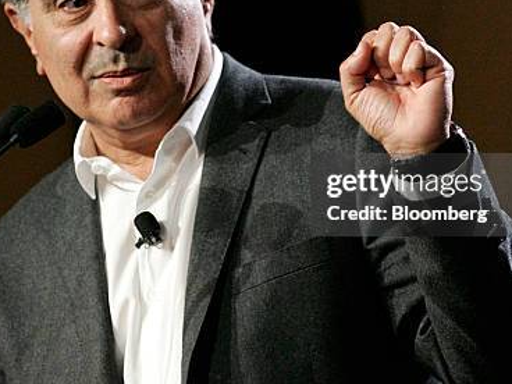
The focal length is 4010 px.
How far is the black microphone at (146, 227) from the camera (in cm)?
352.7
